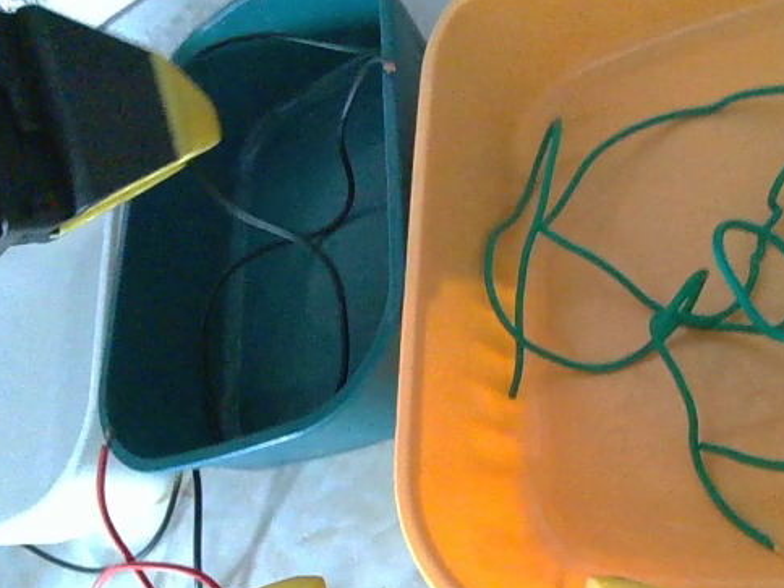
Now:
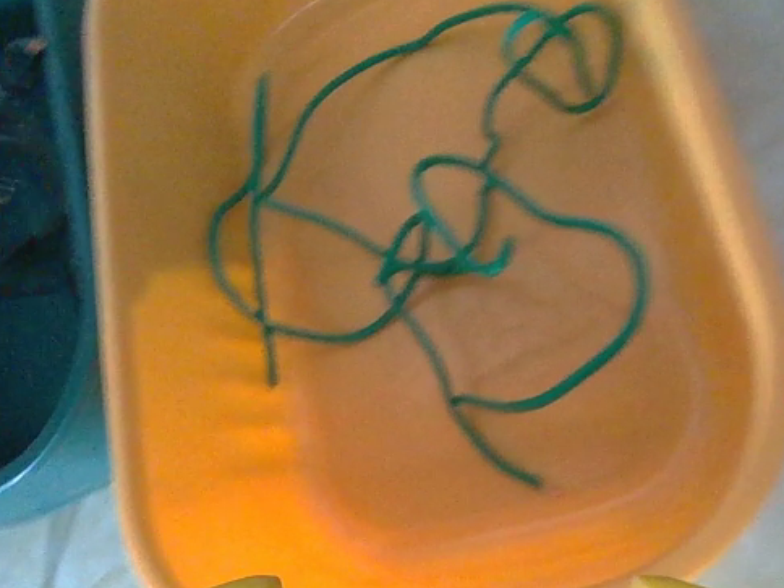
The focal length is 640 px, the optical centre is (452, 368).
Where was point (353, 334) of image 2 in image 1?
[599, 365]
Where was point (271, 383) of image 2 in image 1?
[512, 394]
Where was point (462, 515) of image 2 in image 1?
[684, 557]
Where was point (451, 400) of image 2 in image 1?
[696, 445]
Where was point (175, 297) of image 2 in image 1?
[458, 302]
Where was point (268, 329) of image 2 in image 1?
[520, 346]
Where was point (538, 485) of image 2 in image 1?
[769, 545]
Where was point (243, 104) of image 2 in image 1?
[525, 140]
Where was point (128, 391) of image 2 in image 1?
[419, 376]
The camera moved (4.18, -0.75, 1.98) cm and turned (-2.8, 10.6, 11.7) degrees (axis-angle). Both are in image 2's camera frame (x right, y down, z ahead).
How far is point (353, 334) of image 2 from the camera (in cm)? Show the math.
Same point in image 1: (599, 365)
Lens distortion: small
With the camera's turn undone = (599, 365) rotated by (2.8, -10.6, -11.7) degrees = (472, 317)
Parallax in x = 472 − 353 = 119 px
Pixels from centre = 472 − 452 = 20 px
Depth = (focal length × move right − pixels from centre × move ahead) / parallax = (640 × 4.18 − 20 × 1.98) / 119 = (2675.2 − 39.6) / 119 = 2635.6 / 119 = 22.1 cm
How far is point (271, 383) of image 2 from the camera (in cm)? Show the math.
Same point in image 1: (512, 394)
Lens distortion: small
With the camera's turn undone = (512, 394) rotated by (2.8, -10.6, -11.7) degrees = (395, 362)
Parallax in x = 395 − 271 = 124 px
Pixels from centre = 395 − 452 = -57 px
Depth = (focal length × move right − pixels from centre × move ahead) / parallax = (640 × 4.18 − (-57) × 1.98) / 124 = (2675.2 − (-112.86)) / 124 = 2788.06 / 124 = 22.5 cm
